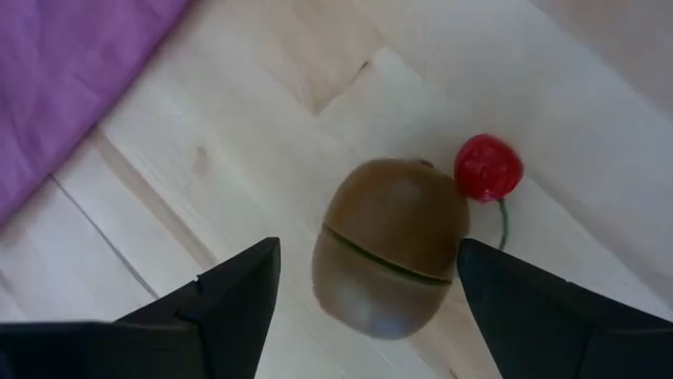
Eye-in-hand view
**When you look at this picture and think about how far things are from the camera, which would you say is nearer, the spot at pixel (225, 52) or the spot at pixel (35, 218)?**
The nearer one is the spot at pixel (225, 52).

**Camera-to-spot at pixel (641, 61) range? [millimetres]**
Approximately 124 mm.

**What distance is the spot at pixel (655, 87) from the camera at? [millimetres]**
About 124 mm from the camera.

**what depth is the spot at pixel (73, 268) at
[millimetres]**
205 mm from the camera.

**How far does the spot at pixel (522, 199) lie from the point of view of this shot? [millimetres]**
Its depth is about 140 mm.

